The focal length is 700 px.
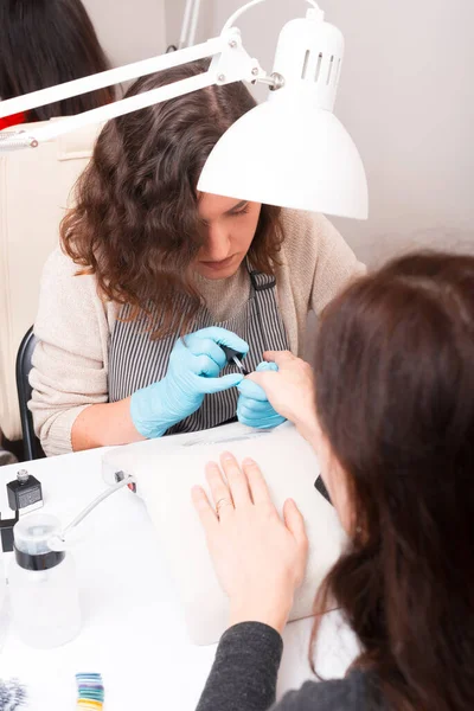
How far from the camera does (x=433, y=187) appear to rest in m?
1.55

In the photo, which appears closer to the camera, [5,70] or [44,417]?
[44,417]

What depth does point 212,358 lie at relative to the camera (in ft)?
3.75

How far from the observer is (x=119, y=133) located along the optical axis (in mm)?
1077

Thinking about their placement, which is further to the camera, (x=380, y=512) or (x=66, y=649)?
(x=66, y=649)

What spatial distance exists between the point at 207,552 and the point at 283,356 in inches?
18.0

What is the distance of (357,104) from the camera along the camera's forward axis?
1.73 metres

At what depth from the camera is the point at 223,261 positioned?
3.93ft

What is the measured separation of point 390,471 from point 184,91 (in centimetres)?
40

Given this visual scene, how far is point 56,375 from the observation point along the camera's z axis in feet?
4.11

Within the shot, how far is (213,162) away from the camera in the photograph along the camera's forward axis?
691 mm

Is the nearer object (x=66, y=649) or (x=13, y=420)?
(x=66, y=649)

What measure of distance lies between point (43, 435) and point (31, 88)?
0.93 m

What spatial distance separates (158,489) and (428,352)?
48cm

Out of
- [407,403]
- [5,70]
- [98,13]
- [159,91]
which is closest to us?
[407,403]

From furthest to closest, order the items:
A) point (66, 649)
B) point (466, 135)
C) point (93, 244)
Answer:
point (466, 135) > point (93, 244) > point (66, 649)

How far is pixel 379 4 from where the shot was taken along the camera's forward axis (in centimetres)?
158

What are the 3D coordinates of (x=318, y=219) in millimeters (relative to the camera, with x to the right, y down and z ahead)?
(165, -276, 1415)

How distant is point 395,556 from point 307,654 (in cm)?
27

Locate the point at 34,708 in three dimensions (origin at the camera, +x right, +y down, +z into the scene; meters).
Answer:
(-0.21, 0.36, 0.71)

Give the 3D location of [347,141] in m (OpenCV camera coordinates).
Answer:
(0.11, -0.21, 0.68)

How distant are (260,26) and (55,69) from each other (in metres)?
0.68

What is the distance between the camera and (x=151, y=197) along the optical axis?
3.50 feet
